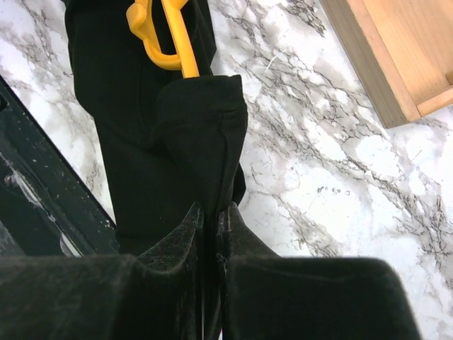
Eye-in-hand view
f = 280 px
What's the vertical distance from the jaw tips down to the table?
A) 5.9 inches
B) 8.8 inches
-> B)
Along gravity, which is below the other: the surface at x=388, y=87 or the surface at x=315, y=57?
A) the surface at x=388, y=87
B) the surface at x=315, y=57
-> B)
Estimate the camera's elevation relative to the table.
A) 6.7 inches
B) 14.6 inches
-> B)
